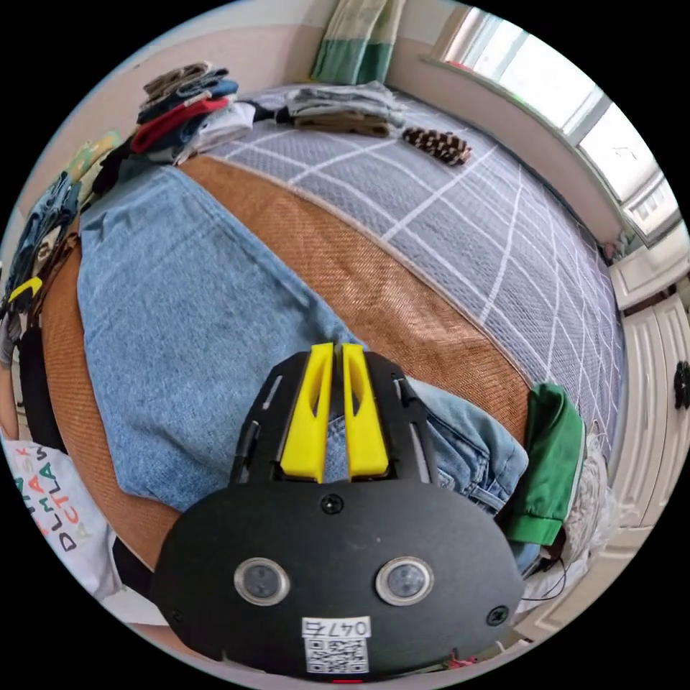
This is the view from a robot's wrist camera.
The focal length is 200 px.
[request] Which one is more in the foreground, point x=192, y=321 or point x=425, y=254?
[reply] It's point x=192, y=321.
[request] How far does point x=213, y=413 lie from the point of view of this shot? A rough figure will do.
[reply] Maybe 23 cm.
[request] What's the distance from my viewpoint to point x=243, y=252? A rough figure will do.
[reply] About 29 cm.
